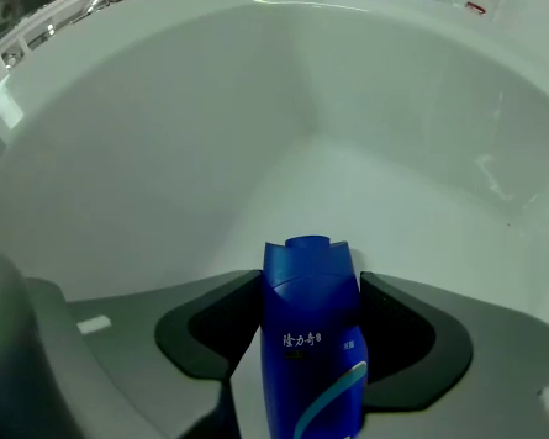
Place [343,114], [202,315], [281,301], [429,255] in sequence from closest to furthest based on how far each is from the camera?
[202,315] < [281,301] < [429,255] < [343,114]

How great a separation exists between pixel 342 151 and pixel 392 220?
72mm

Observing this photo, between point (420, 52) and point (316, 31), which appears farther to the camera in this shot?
point (316, 31)

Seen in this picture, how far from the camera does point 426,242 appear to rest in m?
0.11

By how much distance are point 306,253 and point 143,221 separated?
0.14 metres

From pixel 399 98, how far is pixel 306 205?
4.42 inches

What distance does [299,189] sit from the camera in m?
0.15

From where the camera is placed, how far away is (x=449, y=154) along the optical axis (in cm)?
10.2

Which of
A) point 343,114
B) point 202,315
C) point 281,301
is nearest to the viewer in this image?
point 202,315

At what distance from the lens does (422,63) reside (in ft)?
0.24

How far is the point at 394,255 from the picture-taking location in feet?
0.38

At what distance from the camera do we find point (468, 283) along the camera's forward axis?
94mm

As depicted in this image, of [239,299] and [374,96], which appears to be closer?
[239,299]

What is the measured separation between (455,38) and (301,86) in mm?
127

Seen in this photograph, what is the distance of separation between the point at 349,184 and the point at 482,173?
120 millimetres

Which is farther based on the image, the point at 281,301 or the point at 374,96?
the point at 374,96

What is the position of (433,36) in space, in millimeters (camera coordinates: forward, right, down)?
(56, 101, -119)

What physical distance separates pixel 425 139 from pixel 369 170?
0.05m

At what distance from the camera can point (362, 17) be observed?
2.90 inches

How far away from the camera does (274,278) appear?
3.60 inches

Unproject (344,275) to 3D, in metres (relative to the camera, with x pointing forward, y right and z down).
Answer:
(0.085, 0.032, 0.028)

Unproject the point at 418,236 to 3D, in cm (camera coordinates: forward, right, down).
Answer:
(11.4, 10.5, 1.7)

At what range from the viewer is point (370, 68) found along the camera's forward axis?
9.6cm
